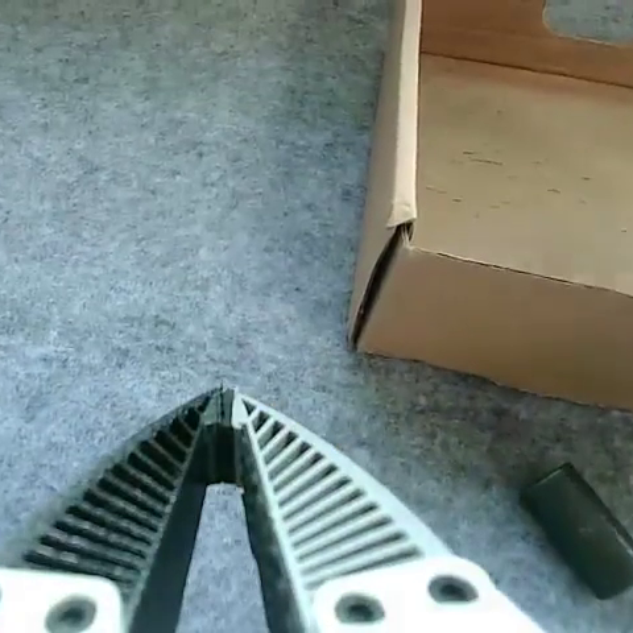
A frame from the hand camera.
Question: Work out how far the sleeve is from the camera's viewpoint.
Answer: about 0.16 m

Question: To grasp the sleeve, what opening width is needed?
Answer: about 0.02 m

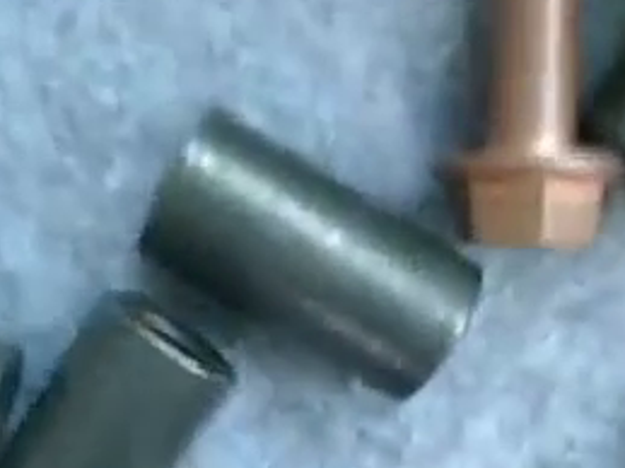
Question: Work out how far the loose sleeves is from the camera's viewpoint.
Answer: about 0.11 m

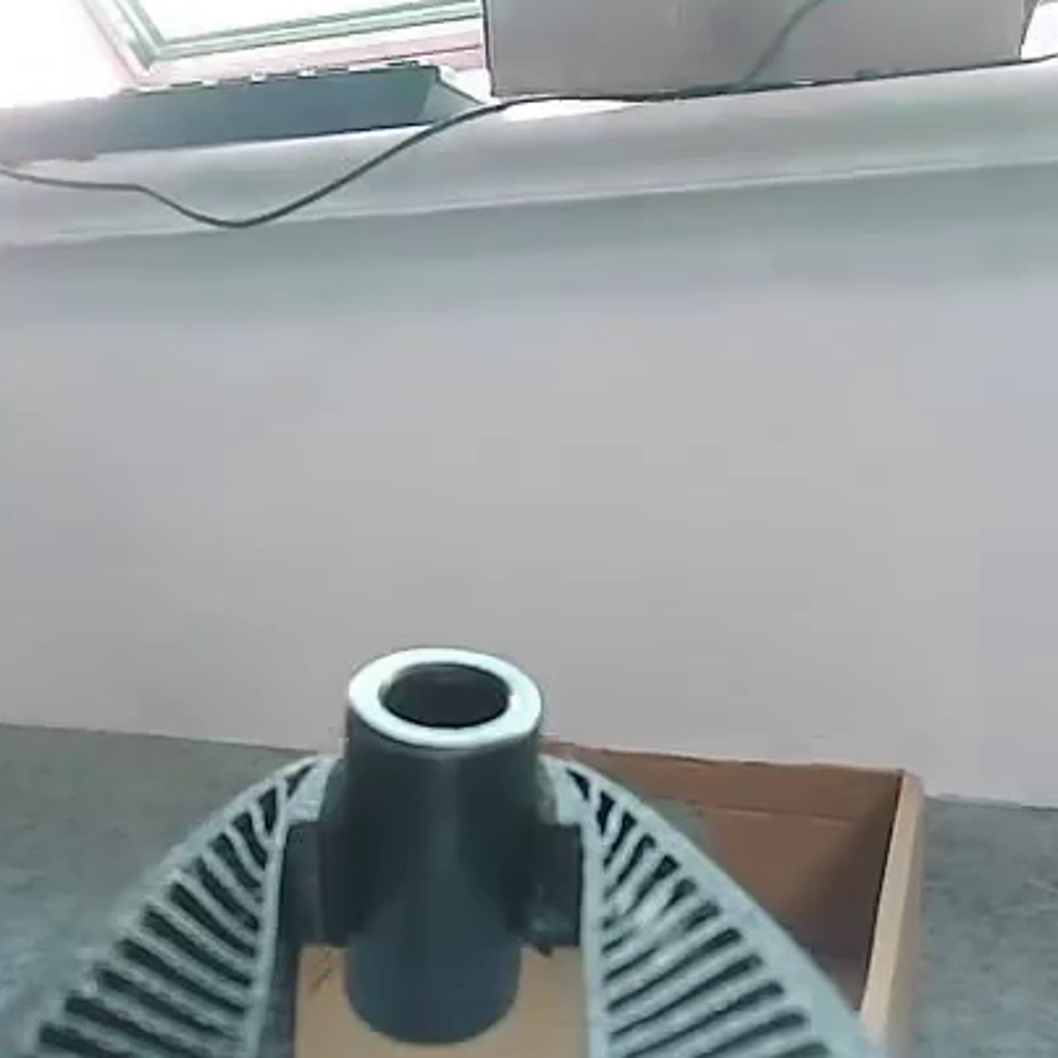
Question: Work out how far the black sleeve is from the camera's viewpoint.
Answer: about 0.11 m

